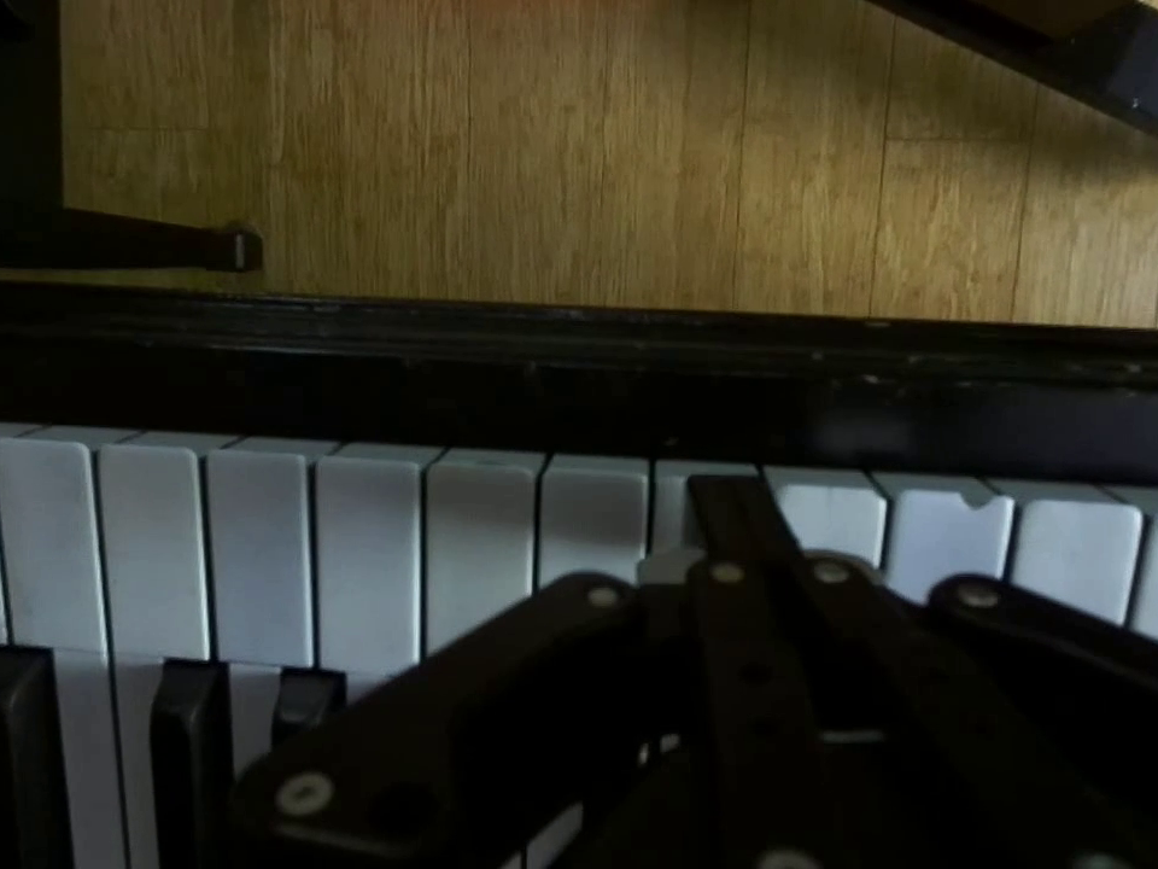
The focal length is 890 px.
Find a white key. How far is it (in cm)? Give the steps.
Pixel: (953, 514)
Endpoints: (890, 538), (1009, 538)
Size in pixels = 1009 - 890 = 119 px
Real size ≈ 2.2 cm
Depth = focal length * real size / size in pixels = 890 * 2.2 / 119 = 16.5 cm
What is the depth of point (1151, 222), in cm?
84.4
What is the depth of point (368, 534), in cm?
18.5
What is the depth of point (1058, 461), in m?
0.186
